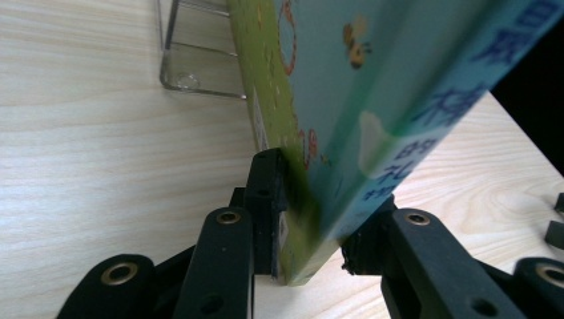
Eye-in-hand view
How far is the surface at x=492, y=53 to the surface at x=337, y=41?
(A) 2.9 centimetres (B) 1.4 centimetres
(A)

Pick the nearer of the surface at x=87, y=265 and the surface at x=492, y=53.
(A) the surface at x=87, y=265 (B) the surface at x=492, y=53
(B)

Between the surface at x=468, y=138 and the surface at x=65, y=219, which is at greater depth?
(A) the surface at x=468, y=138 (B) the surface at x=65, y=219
(A)

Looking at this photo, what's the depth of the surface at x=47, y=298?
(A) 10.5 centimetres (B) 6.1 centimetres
(A)

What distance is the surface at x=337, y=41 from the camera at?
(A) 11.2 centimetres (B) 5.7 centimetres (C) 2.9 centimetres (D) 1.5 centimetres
(B)

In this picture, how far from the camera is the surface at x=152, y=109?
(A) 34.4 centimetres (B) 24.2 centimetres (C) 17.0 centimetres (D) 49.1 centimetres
(C)

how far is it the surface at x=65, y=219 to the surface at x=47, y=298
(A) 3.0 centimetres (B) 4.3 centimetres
(A)

